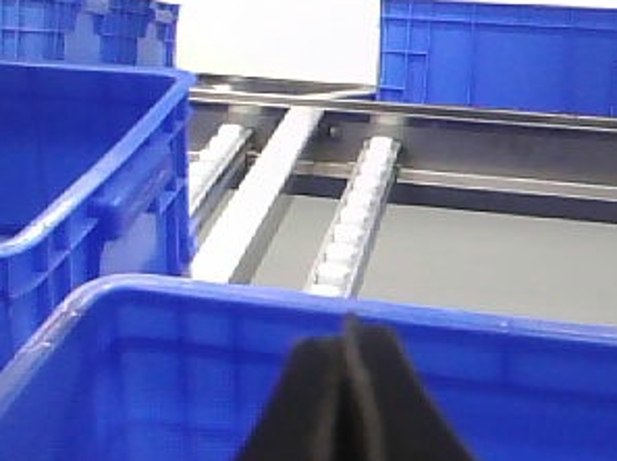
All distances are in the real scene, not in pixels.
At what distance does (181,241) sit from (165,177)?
0.08m

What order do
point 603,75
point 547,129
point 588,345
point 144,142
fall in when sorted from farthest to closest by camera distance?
point 603,75 → point 547,129 → point 144,142 → point 588,345

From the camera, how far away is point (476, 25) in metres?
1.47

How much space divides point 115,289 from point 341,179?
65.8 cm

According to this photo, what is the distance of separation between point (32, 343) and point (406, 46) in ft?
3.60

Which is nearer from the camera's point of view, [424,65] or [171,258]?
[171,258]

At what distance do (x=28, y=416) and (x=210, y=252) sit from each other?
0.41 meters

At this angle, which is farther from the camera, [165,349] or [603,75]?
[603,75]

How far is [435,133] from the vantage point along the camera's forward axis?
1162 millimetres

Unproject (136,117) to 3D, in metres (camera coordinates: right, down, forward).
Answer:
(-0.143, -0.094, 0.847)

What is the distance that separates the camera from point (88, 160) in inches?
34.35

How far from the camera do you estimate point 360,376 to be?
0.334 ft

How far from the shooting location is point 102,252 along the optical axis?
65.9 centimetres

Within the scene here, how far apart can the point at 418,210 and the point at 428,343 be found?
65.2 centimetres

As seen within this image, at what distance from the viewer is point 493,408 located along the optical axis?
0.50 meters

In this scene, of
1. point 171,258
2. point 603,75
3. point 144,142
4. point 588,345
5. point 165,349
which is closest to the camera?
point 588,345

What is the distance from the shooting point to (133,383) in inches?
21.41

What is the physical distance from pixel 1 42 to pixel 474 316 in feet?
4.42

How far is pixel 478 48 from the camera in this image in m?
1.48

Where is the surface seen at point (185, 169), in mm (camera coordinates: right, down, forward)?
(-97, -49, 810)

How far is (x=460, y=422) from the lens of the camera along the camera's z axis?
51.2 cm

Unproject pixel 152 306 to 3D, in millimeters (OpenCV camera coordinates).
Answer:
(-78, 38, 522)
